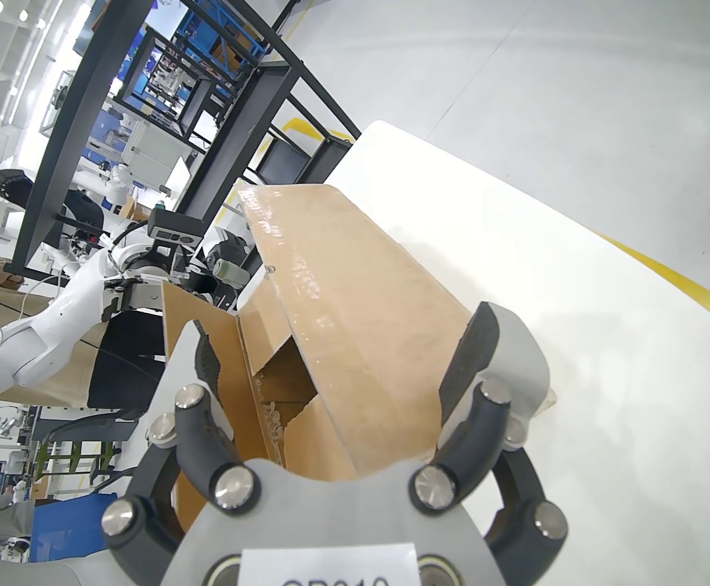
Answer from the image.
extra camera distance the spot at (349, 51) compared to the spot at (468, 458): 1.895 m
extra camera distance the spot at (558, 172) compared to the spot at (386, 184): 0.345 m
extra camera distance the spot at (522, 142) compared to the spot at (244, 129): 0.208 m
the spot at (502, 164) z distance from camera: 0.986 m
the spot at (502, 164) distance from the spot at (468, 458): 1.202 m
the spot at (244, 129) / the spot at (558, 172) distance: 1.022 m
